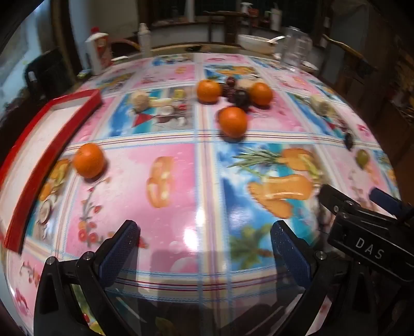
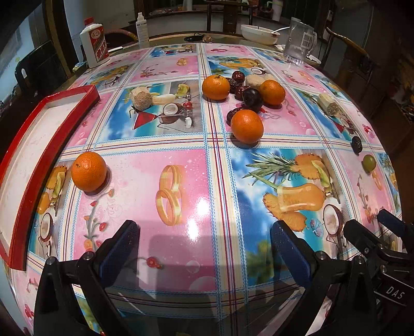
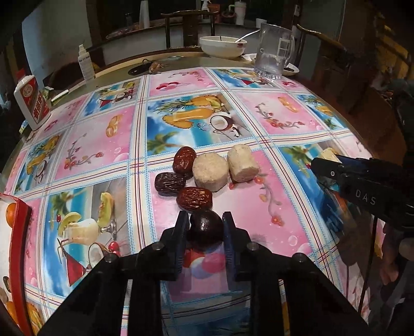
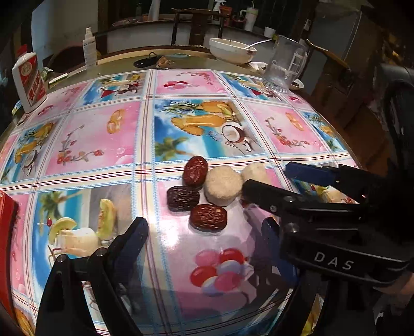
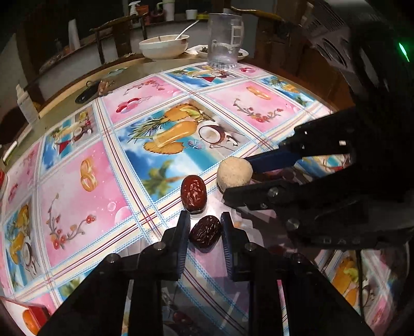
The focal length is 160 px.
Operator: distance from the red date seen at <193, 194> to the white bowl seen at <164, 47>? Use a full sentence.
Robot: Between the red date seen at <193, 194> and the white bowl seen at <164, 47>, the distance is 49.2 cm.
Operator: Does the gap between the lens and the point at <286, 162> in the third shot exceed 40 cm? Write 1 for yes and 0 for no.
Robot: 0
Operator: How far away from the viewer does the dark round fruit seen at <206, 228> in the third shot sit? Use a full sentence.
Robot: The distance between the lens and the dark round fruit seen at <206, 228> in the third shot is 10.6 cm.
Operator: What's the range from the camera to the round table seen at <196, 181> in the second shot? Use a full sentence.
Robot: The z-distance from the camera to the round table seen at <196, 181> in the second shot is 13.4 cm.
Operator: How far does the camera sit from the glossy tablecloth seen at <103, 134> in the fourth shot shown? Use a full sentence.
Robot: From where the picture was taken, the glossy tablecloth seen at <103, 134> in the fourth shot shown is about 16.4 cm away.
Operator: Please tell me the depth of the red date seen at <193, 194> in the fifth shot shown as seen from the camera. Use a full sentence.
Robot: Along the camera's viewing axis, the red date seen at <193, 194> in the fifth shot shown is 12.6 cm out.
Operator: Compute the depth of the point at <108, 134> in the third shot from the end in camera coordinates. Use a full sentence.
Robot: The picture puts the point at <108, 134> in the third shot from the end at a depth of 18.9 cm.
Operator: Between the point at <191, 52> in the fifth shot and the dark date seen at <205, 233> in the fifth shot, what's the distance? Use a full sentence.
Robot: The Euclidean distance from the point at <191, 52> in the fifth shot to the dark date seen at <205, 233> in the fifth shot measures 59.3 cm.
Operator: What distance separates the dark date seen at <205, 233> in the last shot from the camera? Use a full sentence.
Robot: From where the picture was taken, the dark date seen at <205, 233> in the last shot is about 10.7 cm away.
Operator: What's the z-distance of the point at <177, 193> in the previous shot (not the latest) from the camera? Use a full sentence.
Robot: From the lens, the point at <177, 193> in the previous shot (not the latest) is about 12.2 cm away.
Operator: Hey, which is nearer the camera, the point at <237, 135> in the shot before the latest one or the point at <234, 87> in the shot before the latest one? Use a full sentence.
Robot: Measured from the camera, the closer of the point at <237, 135> in the shot before the latest one and the point at <234, 87> in the shot before the latest one is the point at <237, 135> in the shot before the latest one.
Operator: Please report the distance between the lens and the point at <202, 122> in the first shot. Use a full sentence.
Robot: The point at <202, 122> in the first shot has a depth from the camera of 18.5 cm.
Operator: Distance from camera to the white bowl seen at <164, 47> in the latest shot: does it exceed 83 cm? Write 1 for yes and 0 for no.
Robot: 0
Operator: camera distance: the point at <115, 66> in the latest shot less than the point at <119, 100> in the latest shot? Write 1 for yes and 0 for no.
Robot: 0
